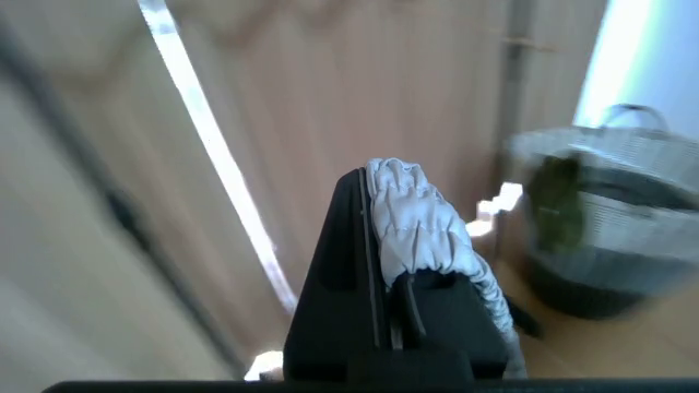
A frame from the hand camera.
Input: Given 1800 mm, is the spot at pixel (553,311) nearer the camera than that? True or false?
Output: true
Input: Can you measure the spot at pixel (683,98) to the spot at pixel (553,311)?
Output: 868 mm
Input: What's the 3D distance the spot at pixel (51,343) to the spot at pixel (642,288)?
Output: 1324 mm
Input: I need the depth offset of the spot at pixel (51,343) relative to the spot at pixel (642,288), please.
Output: -215 mm
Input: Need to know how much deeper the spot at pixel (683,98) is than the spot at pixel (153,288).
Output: 483 mm
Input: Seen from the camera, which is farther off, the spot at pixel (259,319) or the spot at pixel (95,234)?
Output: the spot at pixel (259,319)
